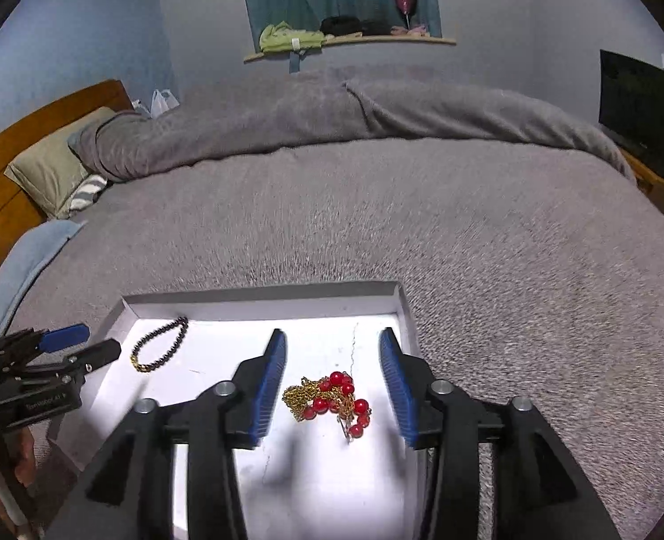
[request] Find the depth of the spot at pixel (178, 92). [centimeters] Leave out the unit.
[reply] 166.5
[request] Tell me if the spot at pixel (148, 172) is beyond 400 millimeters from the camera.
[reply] Yes
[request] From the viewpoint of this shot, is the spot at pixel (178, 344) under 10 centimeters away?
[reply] No
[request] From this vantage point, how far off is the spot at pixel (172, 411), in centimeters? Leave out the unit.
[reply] 6.9
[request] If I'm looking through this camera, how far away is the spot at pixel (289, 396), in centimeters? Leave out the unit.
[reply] 16.7
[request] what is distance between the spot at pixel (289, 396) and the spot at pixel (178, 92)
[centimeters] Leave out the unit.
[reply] 250.9
